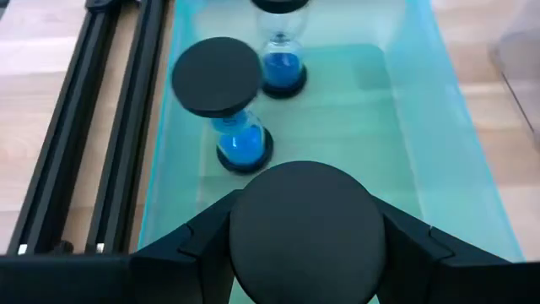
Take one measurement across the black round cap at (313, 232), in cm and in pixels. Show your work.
Actual size ≈ 4.3 cm
Opposite edges: (229, 232), (384, 232)
Size in pixels = 384 − 229 = 155 px
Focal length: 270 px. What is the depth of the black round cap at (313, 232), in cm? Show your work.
Depth = focal length × actual size / size in pixels = 270 × 4.3 / 155 = 7.5 cm
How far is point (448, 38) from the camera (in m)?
0.265
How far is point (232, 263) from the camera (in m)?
0.075
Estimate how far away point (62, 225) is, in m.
0.208
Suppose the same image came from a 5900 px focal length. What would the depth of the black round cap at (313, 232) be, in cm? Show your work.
Depth = focal length × actual size / size in pixels = 5900 × 4.3 / 155 = 163.7 cm
